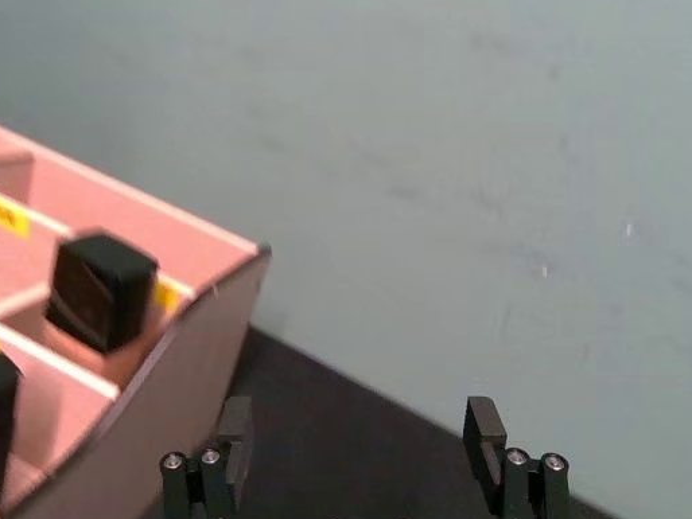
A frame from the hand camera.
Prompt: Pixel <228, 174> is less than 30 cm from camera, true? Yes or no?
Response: No.

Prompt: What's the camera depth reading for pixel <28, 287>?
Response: 28.5 cm.

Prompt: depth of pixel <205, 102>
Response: 44.8 cm.

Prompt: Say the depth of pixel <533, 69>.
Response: 35.9 cm.

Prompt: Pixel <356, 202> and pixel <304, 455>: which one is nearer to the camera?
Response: Pixel <304, 455>.

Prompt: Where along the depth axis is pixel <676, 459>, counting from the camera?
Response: 40.1 cm.

